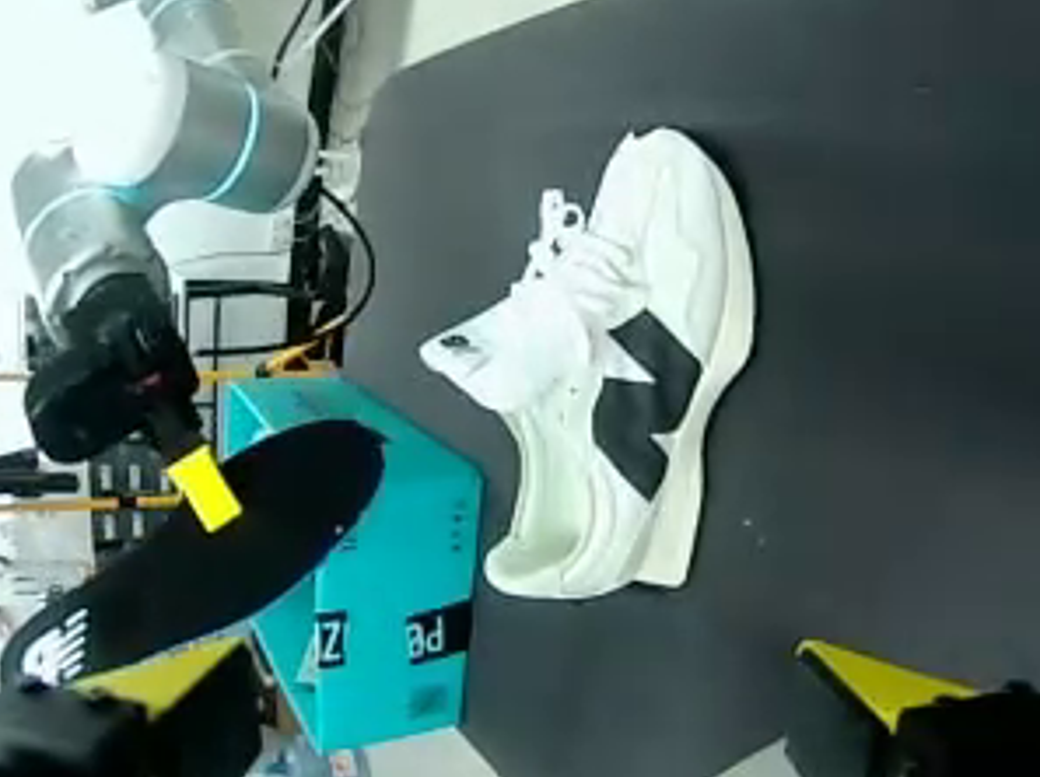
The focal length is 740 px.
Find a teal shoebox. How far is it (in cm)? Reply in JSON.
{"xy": [369, 638], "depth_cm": 63.6}
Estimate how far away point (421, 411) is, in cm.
77.5
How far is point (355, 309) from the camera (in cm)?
93.2
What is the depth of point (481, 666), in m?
0.685
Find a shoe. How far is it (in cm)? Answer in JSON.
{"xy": [611, 358], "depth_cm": 40.1}
